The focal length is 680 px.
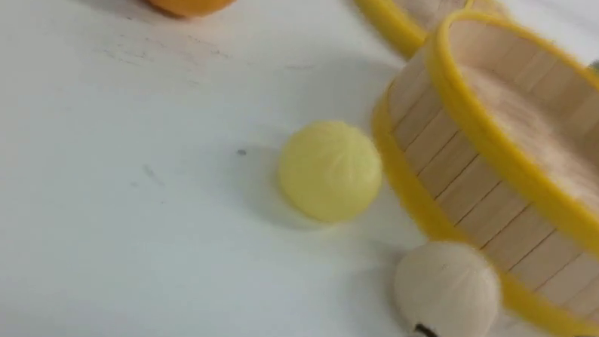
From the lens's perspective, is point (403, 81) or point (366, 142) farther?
point (403, 81)

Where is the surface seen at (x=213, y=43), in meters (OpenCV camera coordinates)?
(-0.053, -0.077, 0.421)

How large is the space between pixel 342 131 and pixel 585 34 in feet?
2.267

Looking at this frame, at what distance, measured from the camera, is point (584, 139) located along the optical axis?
21.48 inches

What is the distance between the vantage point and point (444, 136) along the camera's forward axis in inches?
15.41

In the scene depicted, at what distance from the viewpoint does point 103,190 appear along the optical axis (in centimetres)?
28.3

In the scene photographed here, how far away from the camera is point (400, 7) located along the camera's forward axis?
58.0cm

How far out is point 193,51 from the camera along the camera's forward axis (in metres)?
0.402

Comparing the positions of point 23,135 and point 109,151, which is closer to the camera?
point 23,135

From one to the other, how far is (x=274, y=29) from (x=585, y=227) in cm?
23.7

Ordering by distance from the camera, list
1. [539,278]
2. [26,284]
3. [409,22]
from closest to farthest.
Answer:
[26,284], [539,278], [409,22]

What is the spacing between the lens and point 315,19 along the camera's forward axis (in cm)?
53.0

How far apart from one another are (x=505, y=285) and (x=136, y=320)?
0.226m

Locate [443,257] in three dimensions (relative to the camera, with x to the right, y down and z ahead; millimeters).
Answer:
(68, 42, 328)

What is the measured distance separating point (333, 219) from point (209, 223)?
0.071 metres

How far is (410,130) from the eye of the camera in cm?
41.3

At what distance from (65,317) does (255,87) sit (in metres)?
0.214

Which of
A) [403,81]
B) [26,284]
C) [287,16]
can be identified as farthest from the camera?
[287,16]

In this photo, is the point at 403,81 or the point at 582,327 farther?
the point at 403,81

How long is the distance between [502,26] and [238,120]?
9.30 inches

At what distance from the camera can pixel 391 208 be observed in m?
0.397

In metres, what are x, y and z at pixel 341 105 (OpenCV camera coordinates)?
(0.027, -0.041, 0.452)

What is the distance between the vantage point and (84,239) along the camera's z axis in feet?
0.846
